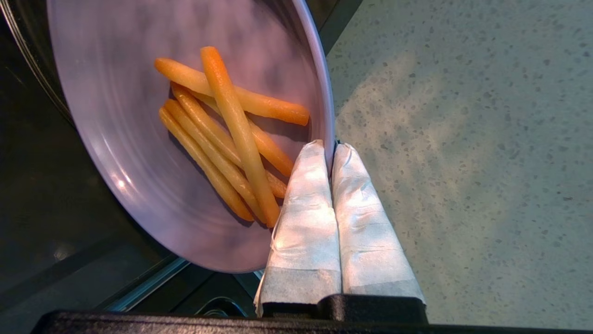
Checking point (268, 86) against point (180, 85), the farther from the camera turns out to be point (180, 85).
Checking point (203, 174) against point (518, 153), the farther from the camera turns out to be point (203, 174).
Point (180, 85) and point (203, 174) are 64 mm apart.
Point (173, 130) and point (518, 153) are 212 mm apart.
Measured from the camera, point (457, 144) is 183 mm away.
A string stretched from point (457, 144) to point (516, 266) would measure 91 mm.
From where the picture was taken, point (173, 130) is about 200 mm away.
